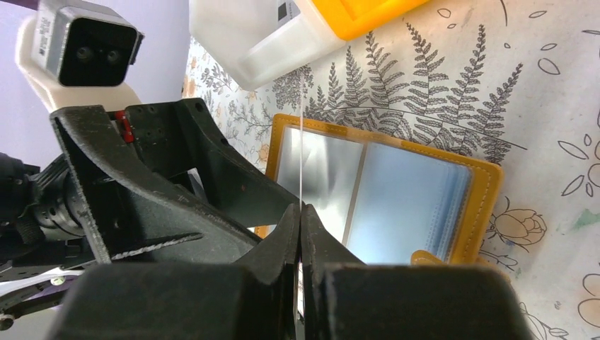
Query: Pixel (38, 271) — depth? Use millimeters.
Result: about 253 millimeters
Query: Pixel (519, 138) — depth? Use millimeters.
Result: about 134 millimeters
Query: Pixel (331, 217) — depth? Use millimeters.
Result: about 210 millimeters
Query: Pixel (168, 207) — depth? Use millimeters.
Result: about 149 millimeters
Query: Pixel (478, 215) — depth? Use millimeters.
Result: about 141 millimeters
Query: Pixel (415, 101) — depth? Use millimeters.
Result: about 174 millimeters
